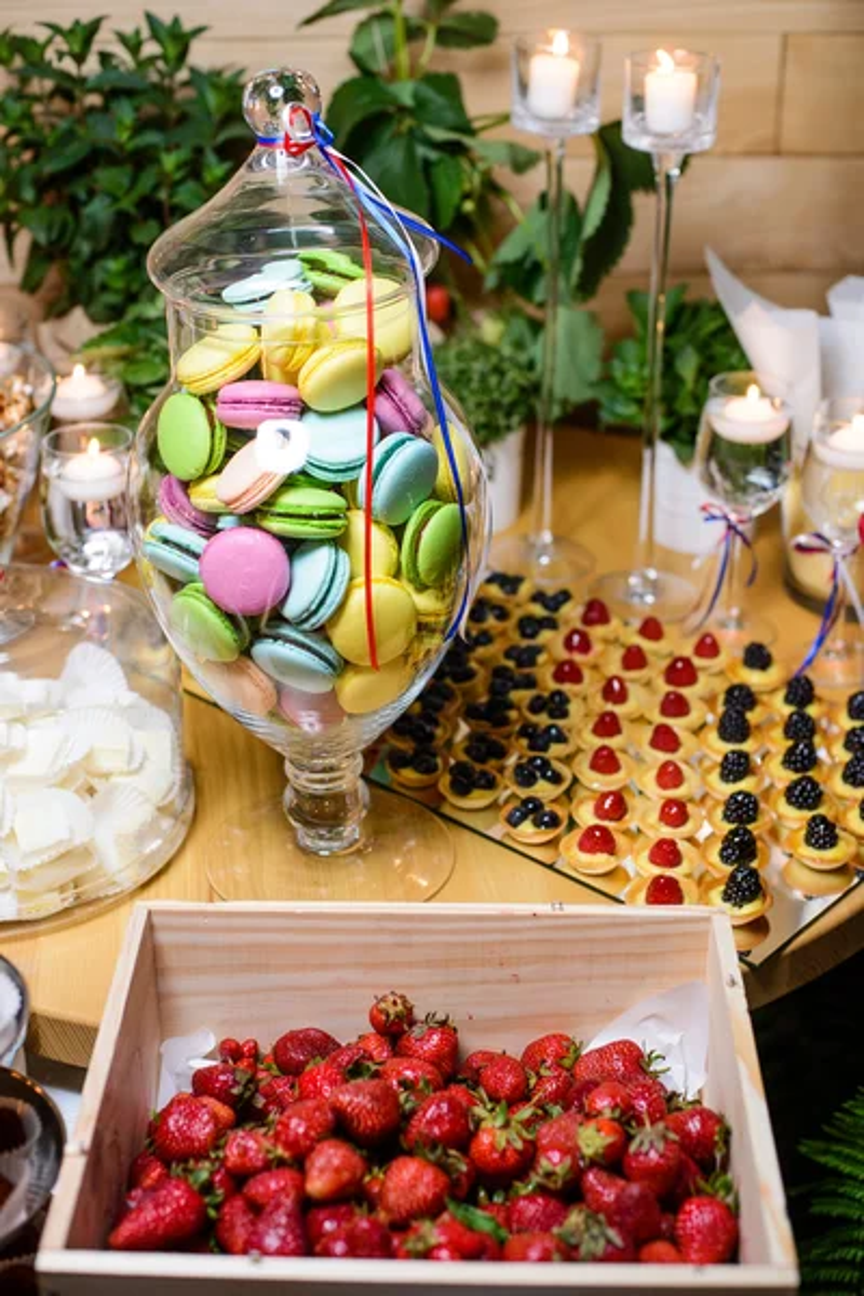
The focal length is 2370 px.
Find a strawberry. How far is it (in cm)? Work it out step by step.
Location: (160, 1217)
Opposite edges: (109, 1245), (201, 1197)
Apparent span = √((201 - 109)² + (1245 - 1197)²) = 104 px
True span ≈ 4.5 cm
Distance from the camera = focal length · true span / apparent span = 2370 · 4.5 / 104 = 102.5 cm
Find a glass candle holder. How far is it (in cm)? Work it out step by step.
Location: (87, 497)
Opposite edges: (83, 424), (93, 579)
Apparent span = √((93 - 83)² + (579 - 424)²) = 155 px
True span ≈ 9.6 cm
Distance from the camera = focal length · true span / apparent span = 2370 · 9.6 / 155 = 146.8 cm
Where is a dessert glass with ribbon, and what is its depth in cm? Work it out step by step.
Location: (307, 497)
Opposite edges: (281, 76), (333, 893)
Apparent span = √((333 - 281)² + (893 - 76)²) = 819 px
True span ≈ 40.4 cm
Distance from the camera = focal length · true span / apparent span = 2370 · 40.4 / 819 = 116.9 cm
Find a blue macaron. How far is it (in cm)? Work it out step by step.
Location: (297, 657)
Opposite edges: (258, 638), (335, 677)
Apparent span = √((335 - 258)² + (677 - 638)²) = 86 px
True span ≈ 4.2 cm
Distance from the camera = focal length · true span / apparent span = 2370 · 4.2 / 86 = 115.7 cm
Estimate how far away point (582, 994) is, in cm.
117.0
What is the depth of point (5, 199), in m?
1.68
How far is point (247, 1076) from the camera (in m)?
1.12
